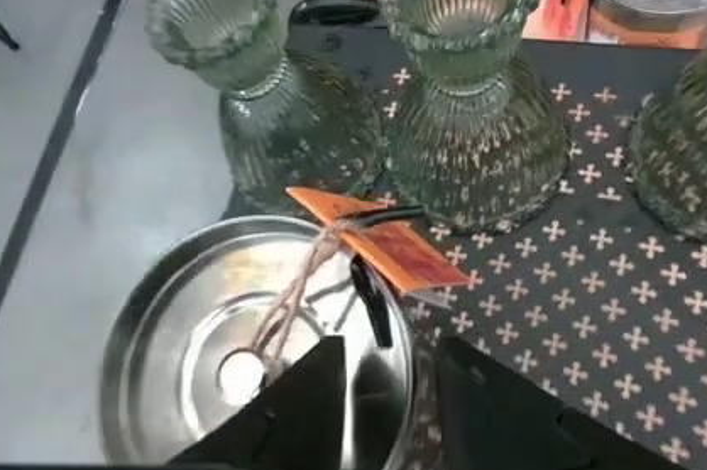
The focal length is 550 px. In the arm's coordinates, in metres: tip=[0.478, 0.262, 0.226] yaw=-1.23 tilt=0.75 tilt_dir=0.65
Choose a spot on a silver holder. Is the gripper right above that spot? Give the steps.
Silver holder: at (200, 344)
Where the gripper would land: (440, 405)
Error right in the picture: about -0.044 m
Error up in the picture: about 0.006 m
Picture right, in the arm's axes = (cos(yaw), sin(yaw)) = (cos(-1.23), sin(-1.23)) = (0.334, -0.942)
Picture up, in the arm's axes = (-sin(yaw), cos(yaw)) = (0.942, 0.334)
Move = error right * picture right + error up * picture up = -0.044 * (0.334, -0.942) + 0.006 * (0.942, 0.334) = (-0.009, 0.043) m
New position = tip + move = (0.478, 0.262) + (-0.009, 0.043) = (0.469, 0.305) m
Distance to move = sqrt((-0.009)^2 + 0.043^2) = 0.044 m
Lined up (within 0.02 m)? 0.044 >= 0.02, so no
